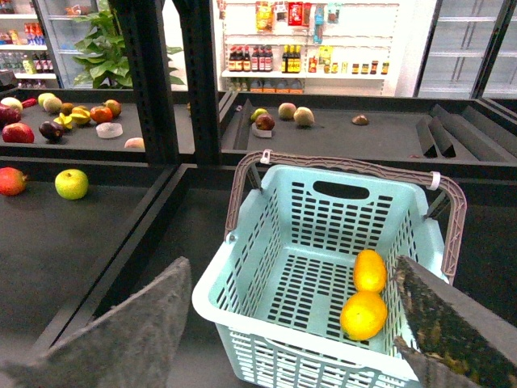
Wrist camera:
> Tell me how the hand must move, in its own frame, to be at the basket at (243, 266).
left by 0.032 m; down by 0.264 m; forward by 0.290 m
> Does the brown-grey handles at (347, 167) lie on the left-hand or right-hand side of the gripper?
right
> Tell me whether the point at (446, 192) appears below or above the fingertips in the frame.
above
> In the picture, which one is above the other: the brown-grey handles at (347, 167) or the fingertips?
the brown-grey handles at (347, 167)
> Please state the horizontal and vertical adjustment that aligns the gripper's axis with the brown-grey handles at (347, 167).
right by 0.101 m; down by 0.100 m
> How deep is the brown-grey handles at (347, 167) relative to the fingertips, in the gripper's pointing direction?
approximately 0.286 m
